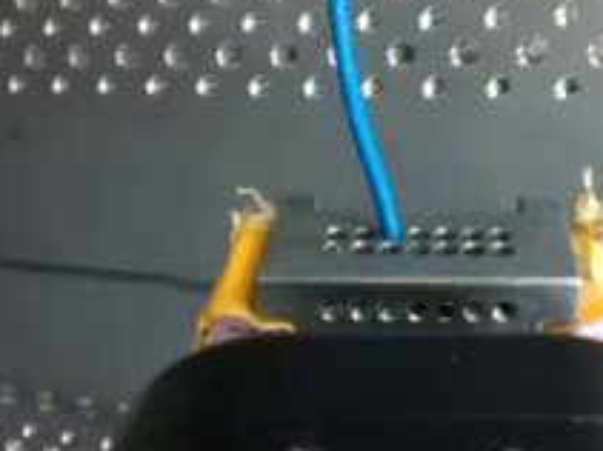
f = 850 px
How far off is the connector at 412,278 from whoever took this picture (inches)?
4.4 in.

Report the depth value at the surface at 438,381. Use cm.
8.0 cm.

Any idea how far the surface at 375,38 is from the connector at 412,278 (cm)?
15.8 cm.

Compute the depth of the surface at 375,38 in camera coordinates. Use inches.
10.0 in.

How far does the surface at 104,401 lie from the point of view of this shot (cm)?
34.5 cm.

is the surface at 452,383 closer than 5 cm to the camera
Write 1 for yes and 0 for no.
0

